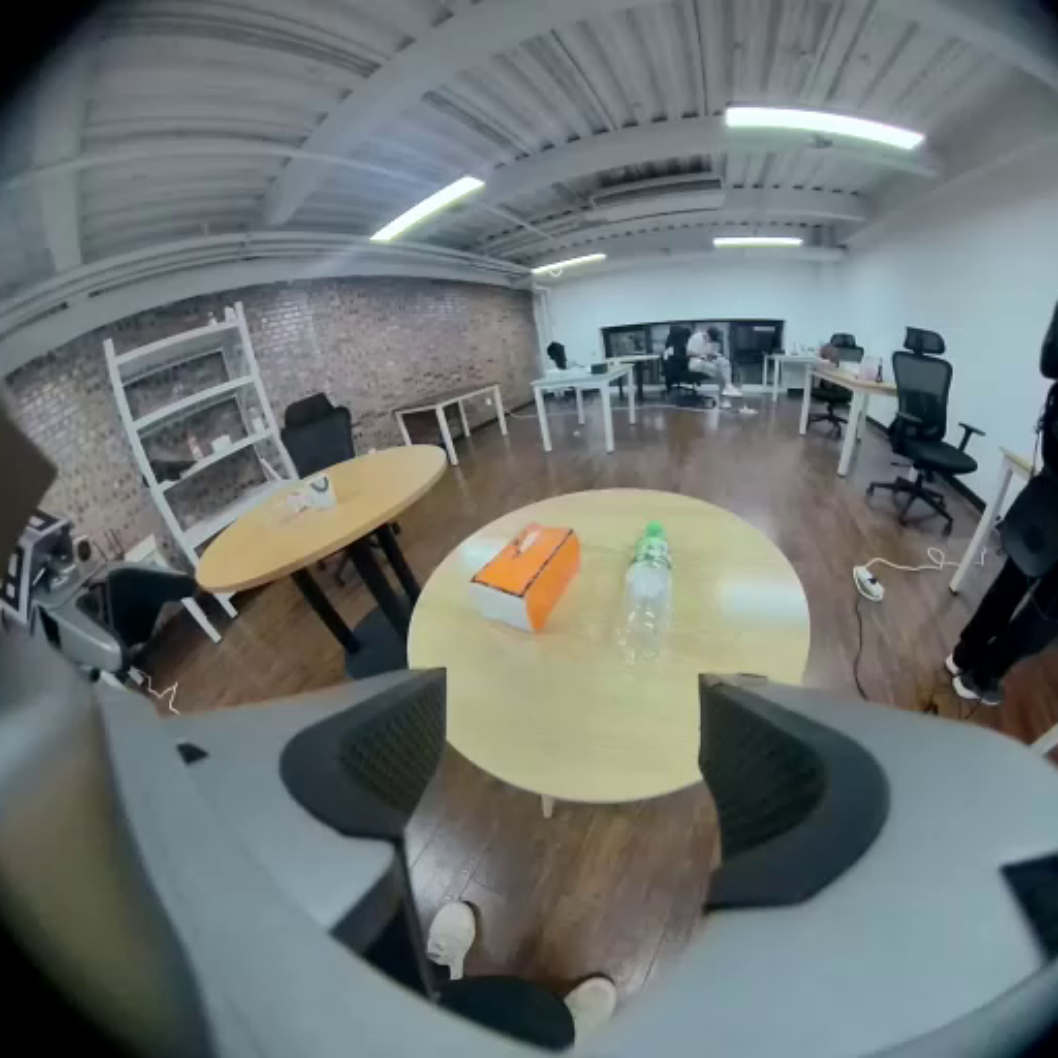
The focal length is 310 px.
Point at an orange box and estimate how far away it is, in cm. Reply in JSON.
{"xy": [519, 585], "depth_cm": 35.9}
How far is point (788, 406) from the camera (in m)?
3.97
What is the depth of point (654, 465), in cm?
259.1
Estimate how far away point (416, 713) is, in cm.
6.7
